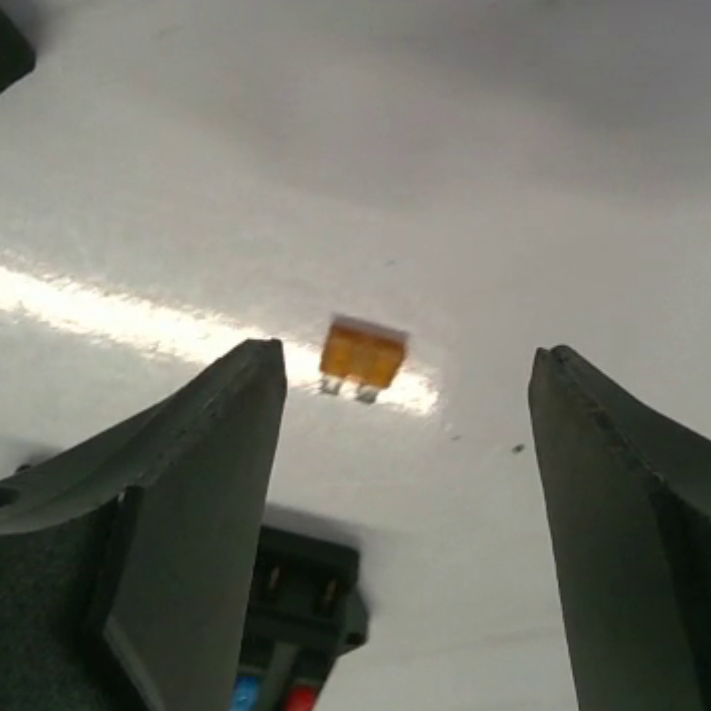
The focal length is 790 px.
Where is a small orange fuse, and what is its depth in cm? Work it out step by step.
Pixel: (364, 354)
Edge pixels: (324, 352), (399, 368)
Apparent size = sqrt((399 - 324)^2 + (368 - 352)^2) = 77 px
Actual size ≈ 1.9 cm
Depth = focal length * actual size / apparent size = 790 * 1.9 / 77 = 19.5 cm
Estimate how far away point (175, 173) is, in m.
0.170
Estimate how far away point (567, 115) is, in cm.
16.7
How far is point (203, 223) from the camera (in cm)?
17.5
